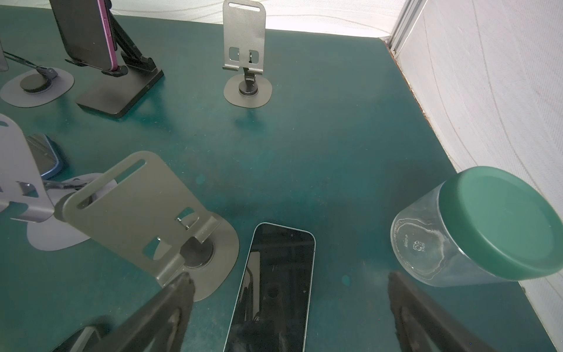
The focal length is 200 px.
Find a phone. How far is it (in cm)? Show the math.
Position in the image: (268, 320)
Endpoints: (240, 286), (309, 301)
Size in pixels = √((309 - 240)² + (301 - 286)²) = 71 px
Actual size ≈ 7.2 cm
Distance from the camera = focal length · actual size / size in pixels = 200 · 7.2 / 71 = 20.3 cm
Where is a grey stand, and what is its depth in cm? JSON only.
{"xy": [247, 92], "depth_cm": 34.6}
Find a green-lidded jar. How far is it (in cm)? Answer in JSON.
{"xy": [481, 231], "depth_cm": 14.2}
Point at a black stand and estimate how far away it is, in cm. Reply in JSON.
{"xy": [120, 88], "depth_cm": 31.4}
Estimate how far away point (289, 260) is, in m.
0.220
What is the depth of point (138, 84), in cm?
32.2
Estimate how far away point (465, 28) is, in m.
0.365
